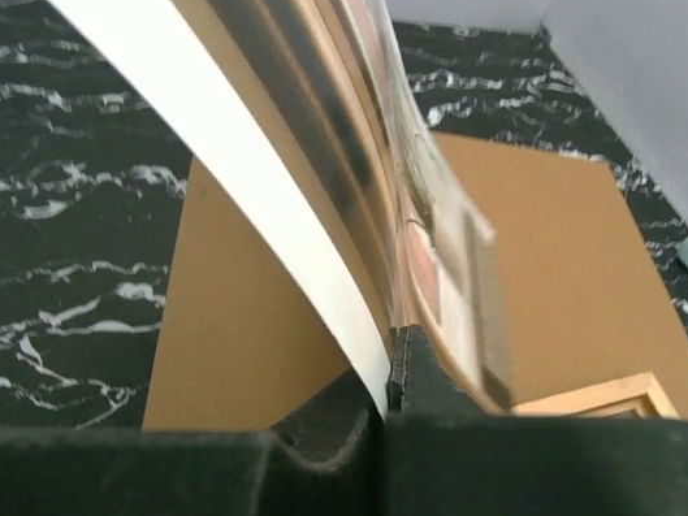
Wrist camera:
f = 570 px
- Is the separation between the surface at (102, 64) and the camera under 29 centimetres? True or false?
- False.
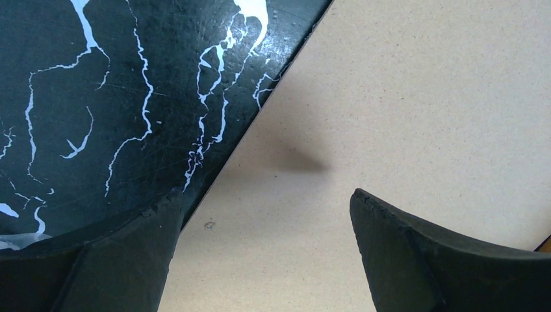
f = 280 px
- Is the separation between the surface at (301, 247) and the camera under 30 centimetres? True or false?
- True.
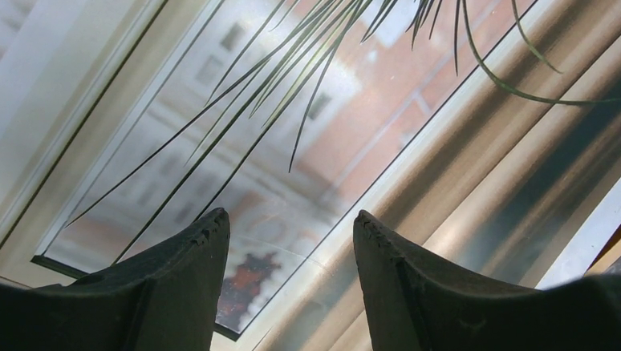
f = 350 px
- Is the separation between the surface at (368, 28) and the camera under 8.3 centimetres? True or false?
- False.
